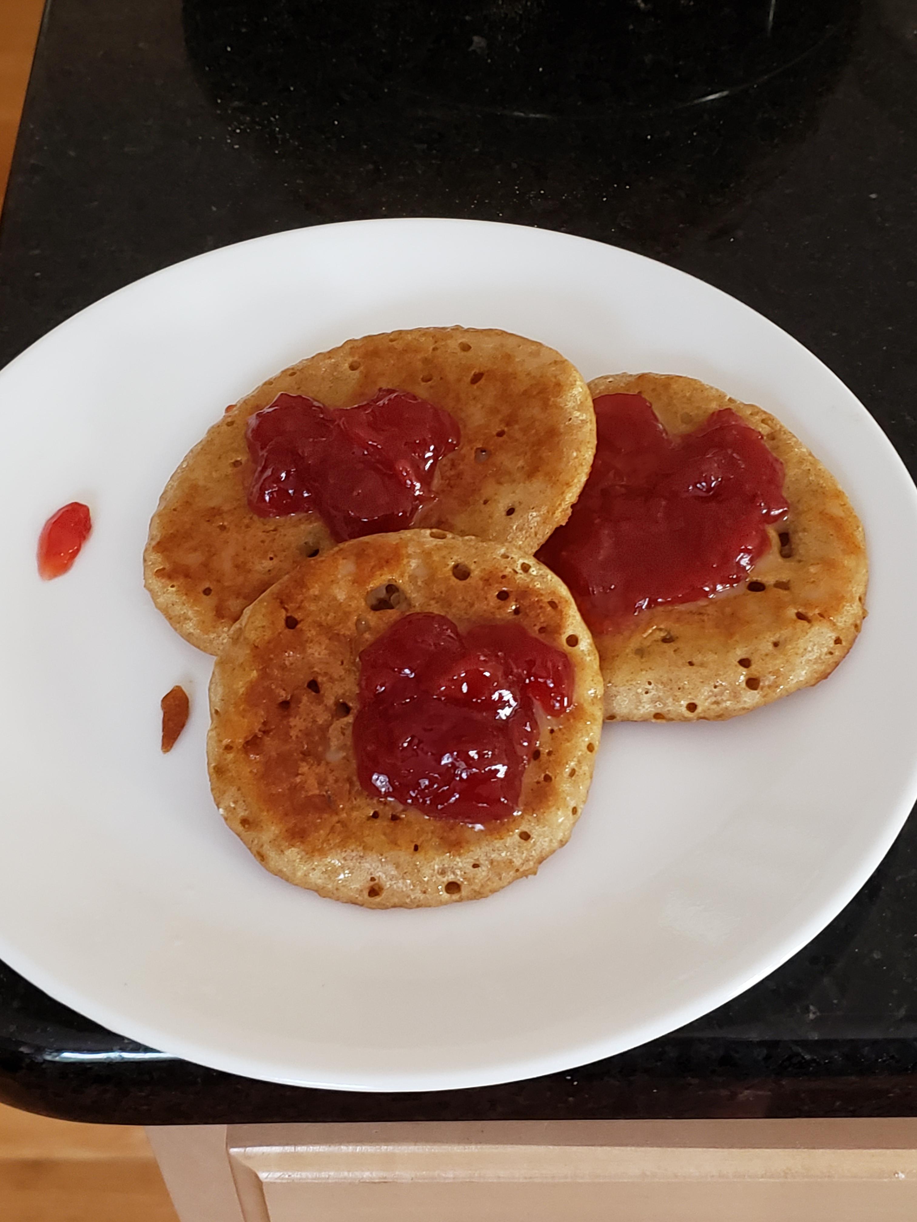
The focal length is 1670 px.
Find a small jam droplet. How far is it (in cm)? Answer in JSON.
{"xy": [62, 539], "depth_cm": 42.1}
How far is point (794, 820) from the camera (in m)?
0.373
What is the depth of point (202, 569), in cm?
41.5
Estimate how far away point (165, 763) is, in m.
0.394
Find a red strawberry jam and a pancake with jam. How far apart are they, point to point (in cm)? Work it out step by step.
Red strawberry jam: at (665, 512), depth ≈ 40.9 cm
Pancake with jam: at (368, 466), depth ≈ 41.0 cm
Offset in the image plane ≈ 7.4 cm
Depth offset = 41.0 - 40.9 = 0.1 cm
Straight-line distance = sqrt(offset in the image plane^2 + depth offset^2) = sqrt(7.4^2 + 0.1^2) = 7.4 cm
